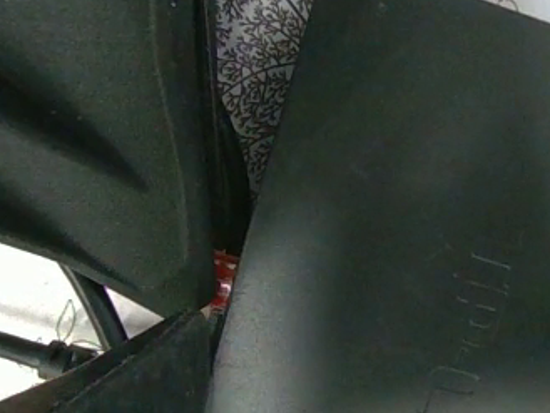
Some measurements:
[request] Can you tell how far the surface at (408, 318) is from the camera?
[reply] Approximately 14.6 centimetres.
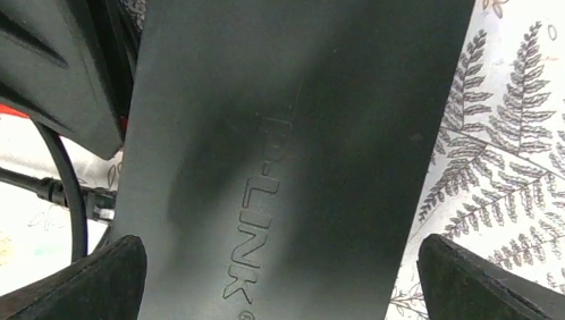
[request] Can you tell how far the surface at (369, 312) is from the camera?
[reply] Approximately 16.1 centimetres.
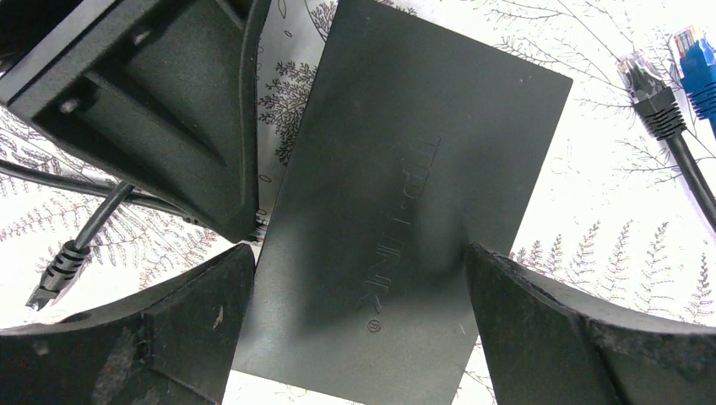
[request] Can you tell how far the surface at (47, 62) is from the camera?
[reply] Approximately 9.0 centimetres.
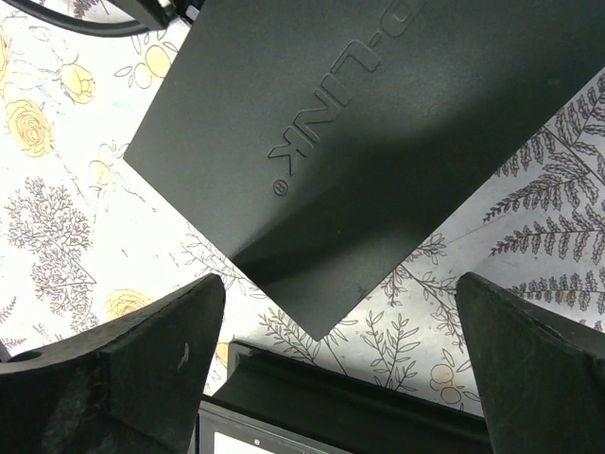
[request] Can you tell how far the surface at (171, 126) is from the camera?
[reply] Approximately 14.5 centimetres.
